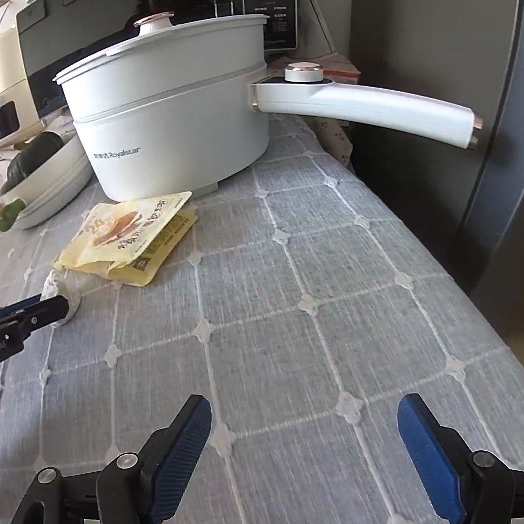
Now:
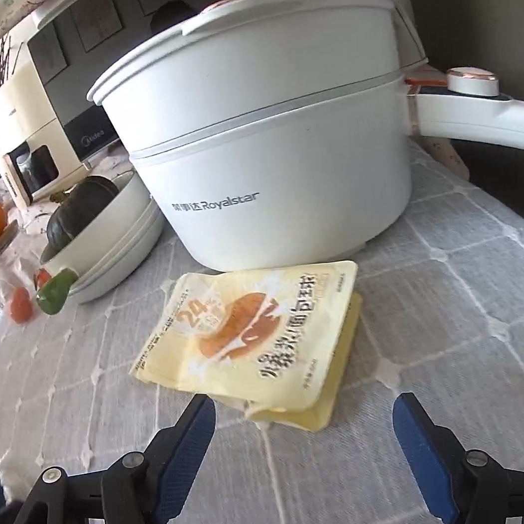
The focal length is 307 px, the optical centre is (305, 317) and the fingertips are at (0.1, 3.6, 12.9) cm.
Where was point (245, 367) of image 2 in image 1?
[111, 246]
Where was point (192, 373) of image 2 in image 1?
[85, 255]
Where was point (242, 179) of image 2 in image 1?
[132, 139]
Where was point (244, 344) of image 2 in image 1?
[116, 238]
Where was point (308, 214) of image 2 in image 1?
[170, 162]
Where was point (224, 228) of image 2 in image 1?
[121, 170]
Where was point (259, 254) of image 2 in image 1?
[140, 189]
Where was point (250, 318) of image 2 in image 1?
[125, 225]
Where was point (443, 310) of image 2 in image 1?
[246, 225]
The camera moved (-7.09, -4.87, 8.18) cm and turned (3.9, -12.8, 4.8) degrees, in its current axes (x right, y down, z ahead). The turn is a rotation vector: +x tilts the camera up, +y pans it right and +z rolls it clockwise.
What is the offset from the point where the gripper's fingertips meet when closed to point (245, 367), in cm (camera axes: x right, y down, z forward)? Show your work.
Same point in image 1: (111, 246)
Lens distortion: too large to triangulate
Depth: about 12.9 cm
Right of the camera = (x - centre x) * depth / focal length = (245 - 305) * 12.9 / 307 = -2.5 cm
Down from the camera = (y - centre y) * depth / focal length = (367 - 317) * 12.9 / 307 = 2.1 cm
Offset = (right, down, depth) - fingertips = (-2.5, 2.1, 12.9) - (0.1, 3.6, 12.9) = (-2.6, -1.5, 0.0) cm
If I closed now, would that point be between the fingertips? maybe
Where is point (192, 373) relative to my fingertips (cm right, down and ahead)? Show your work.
Same point in image 1: (85, 255)
Lens distortion: too large to triangulate
Depth: about 13.9 cm
Right of the camera: about -5.5 cm
Down from the camera: about 2.7 cm
Offset = (right, down, depth) - fingertips = (-5.5, 2.7, 13.9) - (0.1, 3.6, 12.9) = (-5.6, -0.9, 1.0) cm
If I closed now, would that point be between the fingertips? no
